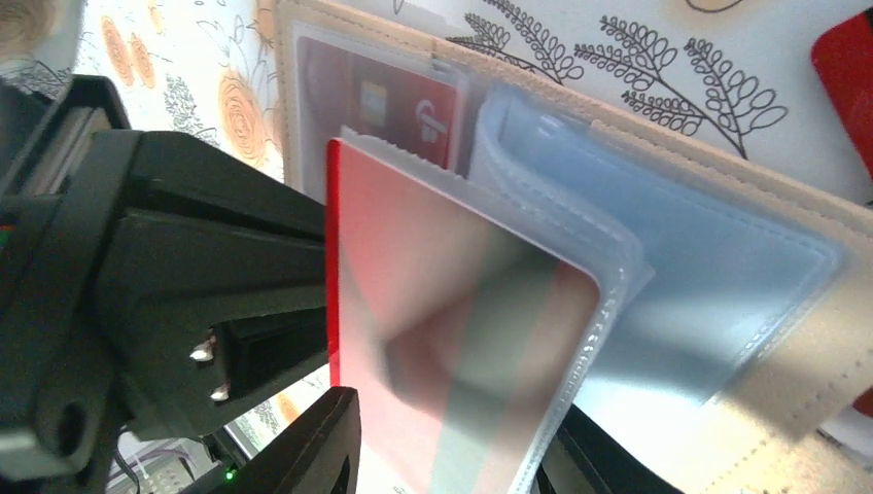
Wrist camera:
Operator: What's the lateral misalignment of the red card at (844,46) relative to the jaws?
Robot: Right: 5.4 centimeters.
